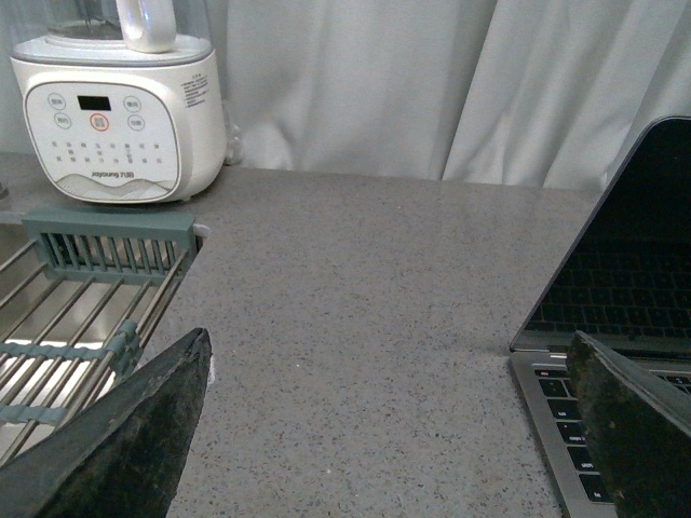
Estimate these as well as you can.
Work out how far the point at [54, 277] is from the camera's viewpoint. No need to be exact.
20 inches
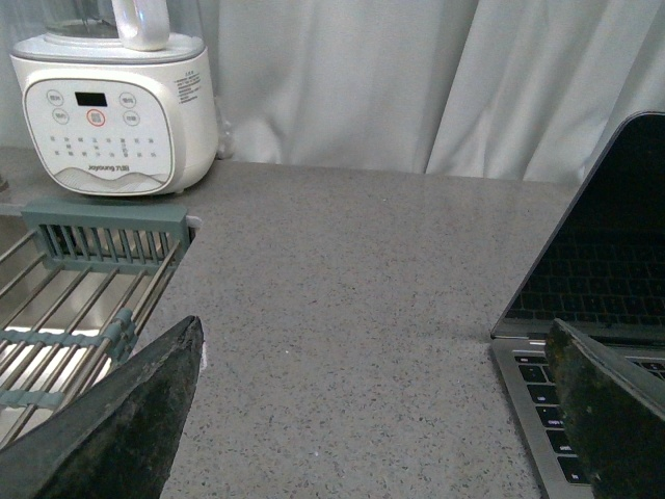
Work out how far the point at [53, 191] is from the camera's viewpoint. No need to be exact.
22 inches
